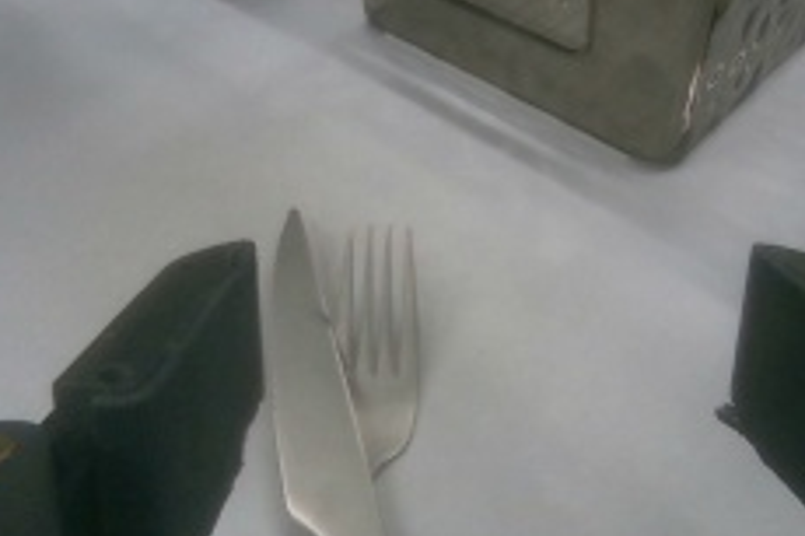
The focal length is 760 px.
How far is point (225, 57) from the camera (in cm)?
31.5
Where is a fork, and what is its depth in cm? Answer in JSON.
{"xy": [376, 317], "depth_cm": 22.0}
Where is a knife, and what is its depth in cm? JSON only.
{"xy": [320, 443], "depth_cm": 18.8}
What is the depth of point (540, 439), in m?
0.192
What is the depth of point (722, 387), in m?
0.199
